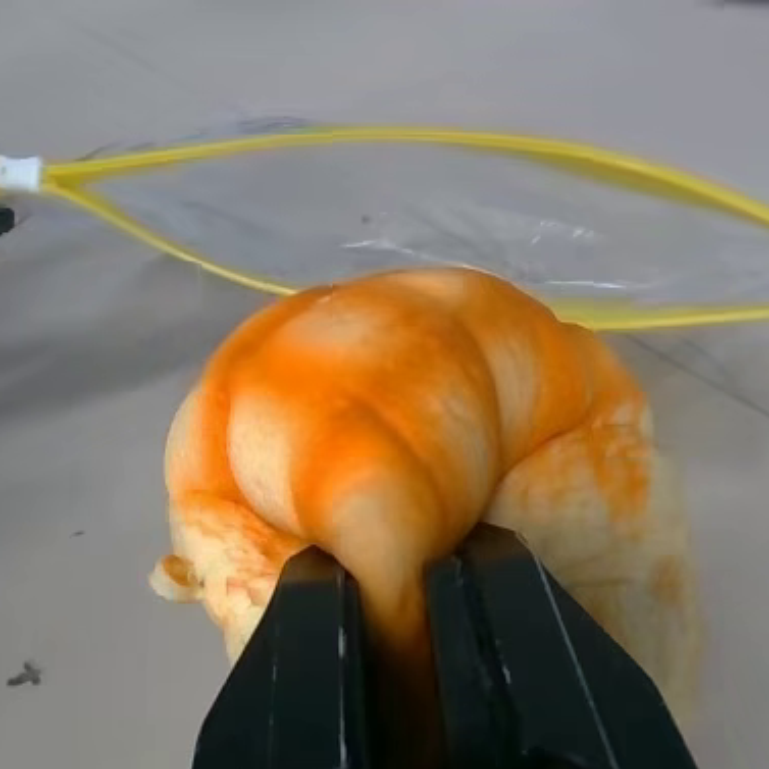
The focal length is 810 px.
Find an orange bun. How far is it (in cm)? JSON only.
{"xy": [394, 429], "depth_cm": 8.4}
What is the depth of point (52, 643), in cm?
20.3
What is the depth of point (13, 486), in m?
0.236
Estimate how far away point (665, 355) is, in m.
0.252
